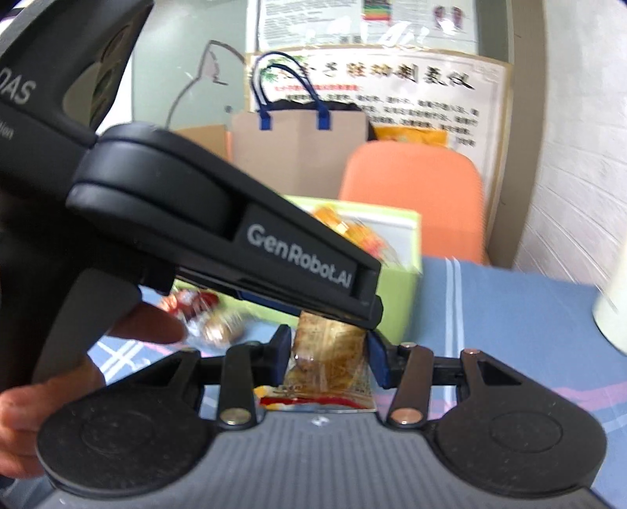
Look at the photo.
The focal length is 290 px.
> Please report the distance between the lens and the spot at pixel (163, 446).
I'd say 4.1 centimetres.
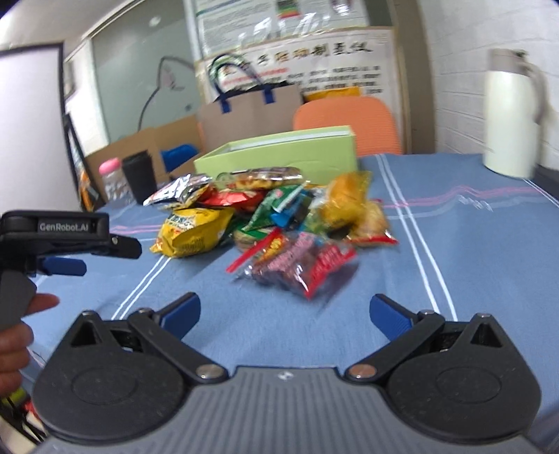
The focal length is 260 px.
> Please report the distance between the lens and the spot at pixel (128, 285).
I'd say 28.2 centimetres.
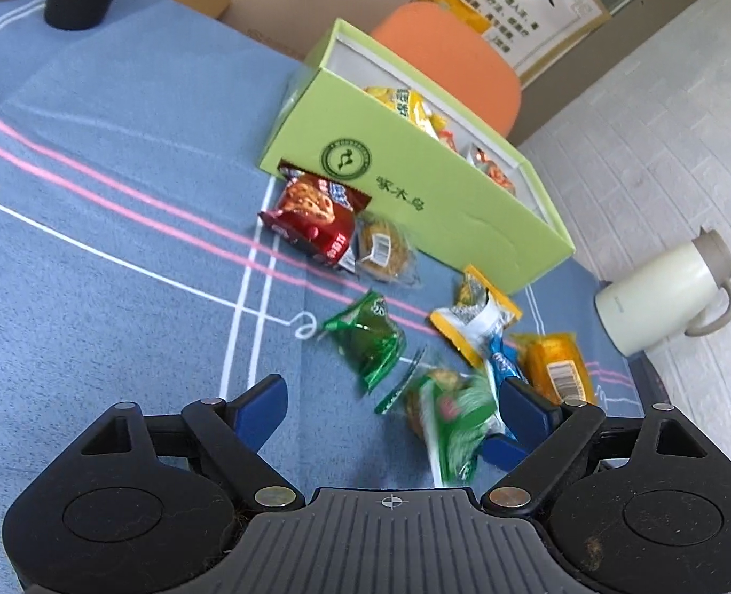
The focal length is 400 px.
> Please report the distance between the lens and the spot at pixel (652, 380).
I'd say 54.7 centimetres.
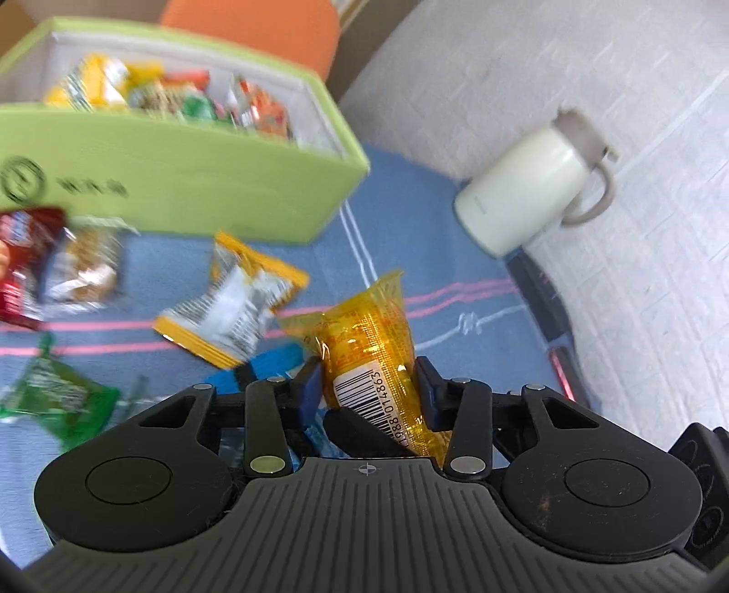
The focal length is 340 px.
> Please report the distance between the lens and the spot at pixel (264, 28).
I'd say 46.1 centimetres.
